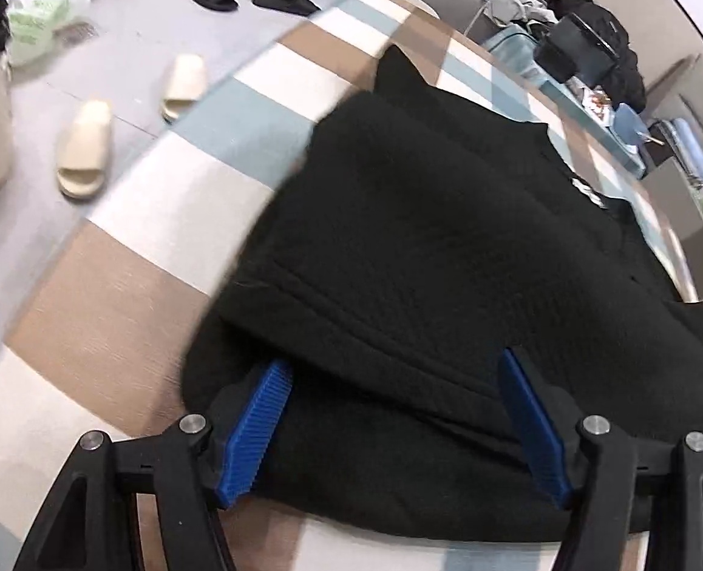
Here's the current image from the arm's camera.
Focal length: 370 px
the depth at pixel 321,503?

119 mm

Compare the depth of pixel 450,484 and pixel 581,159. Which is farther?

Pixel 581,159

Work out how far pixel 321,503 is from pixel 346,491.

11 mm

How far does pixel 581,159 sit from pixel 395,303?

440 mm

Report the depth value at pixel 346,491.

120 mm

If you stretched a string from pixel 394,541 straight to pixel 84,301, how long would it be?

163 mm

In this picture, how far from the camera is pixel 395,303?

137 mm

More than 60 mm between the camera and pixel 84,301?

Yes

